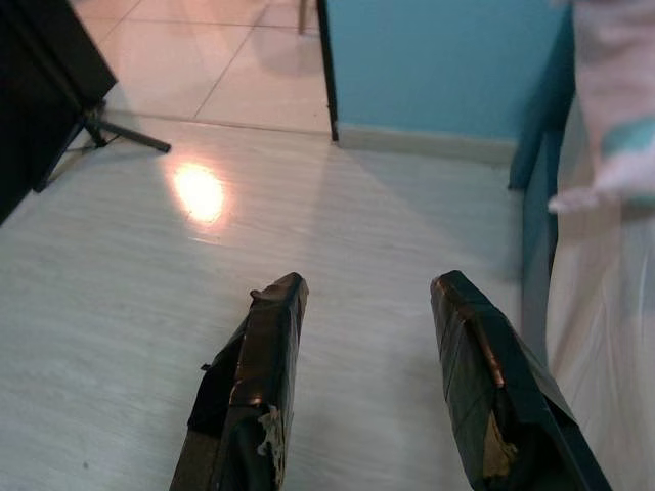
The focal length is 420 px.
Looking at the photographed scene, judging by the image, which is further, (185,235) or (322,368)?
(185,235)

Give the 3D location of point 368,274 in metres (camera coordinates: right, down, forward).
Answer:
(0.084, 0.073, 0.859)

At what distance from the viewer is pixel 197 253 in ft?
3.067

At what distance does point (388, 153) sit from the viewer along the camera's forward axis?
1.047 metres

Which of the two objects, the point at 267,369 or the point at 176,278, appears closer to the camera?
the point at 267,369

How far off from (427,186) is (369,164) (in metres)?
0.156

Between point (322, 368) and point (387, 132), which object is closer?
point (322, 368)

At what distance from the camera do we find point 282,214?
0.977 meters

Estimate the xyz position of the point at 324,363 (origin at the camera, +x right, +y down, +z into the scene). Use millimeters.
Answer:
(-6, 233, 782)

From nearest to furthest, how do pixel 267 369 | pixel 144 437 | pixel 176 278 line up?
pixel 267 369 < pixel 144 437 < pixel 176 278

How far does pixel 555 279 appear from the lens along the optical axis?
1.429 ft

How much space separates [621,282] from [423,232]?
566 mm

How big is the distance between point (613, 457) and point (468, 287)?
0.285 metres

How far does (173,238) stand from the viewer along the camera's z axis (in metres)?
0.964

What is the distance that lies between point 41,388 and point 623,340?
0.946 m

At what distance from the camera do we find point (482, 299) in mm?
88

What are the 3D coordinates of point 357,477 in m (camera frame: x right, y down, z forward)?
(0.048, 0.385, 0.671)

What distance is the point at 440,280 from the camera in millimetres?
100

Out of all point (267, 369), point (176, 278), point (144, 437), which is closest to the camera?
point (267, 369)

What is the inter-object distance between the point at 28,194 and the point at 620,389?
51.71 inches

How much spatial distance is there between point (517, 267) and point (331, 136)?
58.2 cm

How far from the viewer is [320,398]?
75.2cm

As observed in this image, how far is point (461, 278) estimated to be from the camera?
101mm
